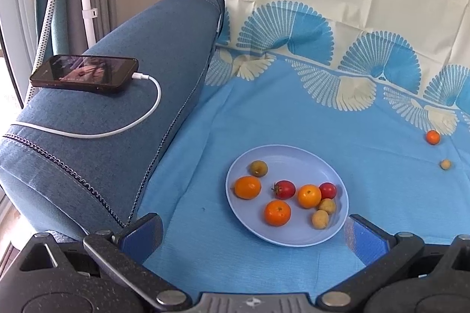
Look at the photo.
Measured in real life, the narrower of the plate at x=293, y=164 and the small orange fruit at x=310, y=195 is the small orange fruit.
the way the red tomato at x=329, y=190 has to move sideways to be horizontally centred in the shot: left.
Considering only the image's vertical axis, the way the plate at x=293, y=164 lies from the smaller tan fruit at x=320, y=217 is up.
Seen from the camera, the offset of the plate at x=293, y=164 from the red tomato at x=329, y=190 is 51mm left, 38mm up and 51mm forward.
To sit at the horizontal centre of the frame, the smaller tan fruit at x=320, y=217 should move left.
